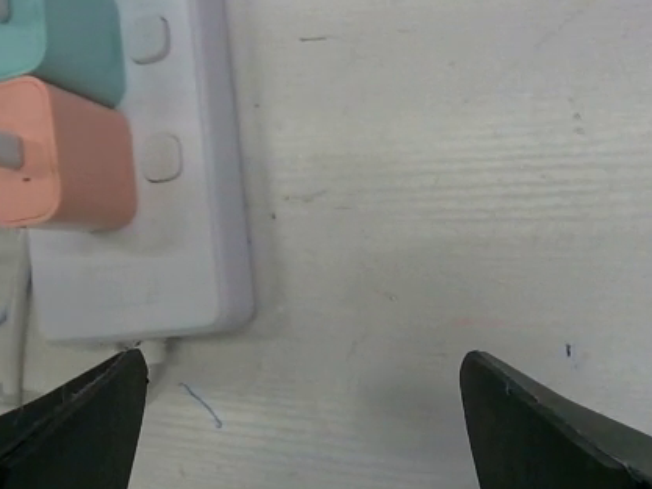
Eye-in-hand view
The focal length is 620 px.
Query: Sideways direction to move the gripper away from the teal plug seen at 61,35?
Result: right
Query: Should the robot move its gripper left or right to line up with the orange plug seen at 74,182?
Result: left
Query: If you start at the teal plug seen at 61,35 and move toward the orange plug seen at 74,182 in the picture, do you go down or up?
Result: down
